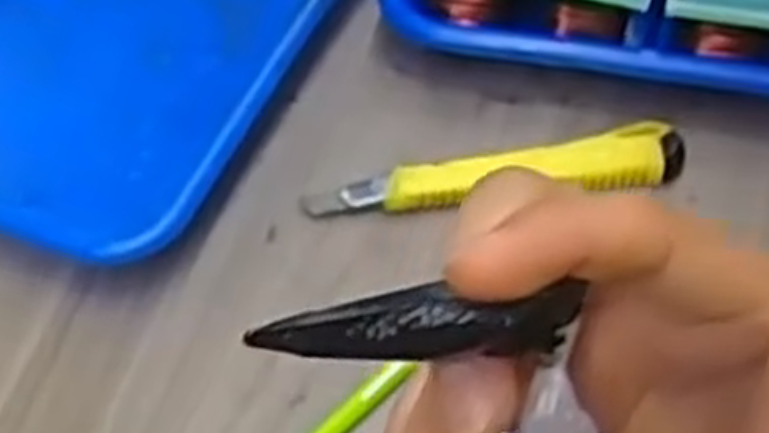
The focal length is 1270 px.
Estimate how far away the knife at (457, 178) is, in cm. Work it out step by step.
Edge pixels: (306, 198), (686, 160)
Real size across the line of sight: about 14.0 cm
Size in pixels = sqrt((686 - 306)^2 + (198 - 160)^2) = 382 px
Depth = focal length * real size / size in pixels = 1270 * 14.0 / 382 = 46.5 cm
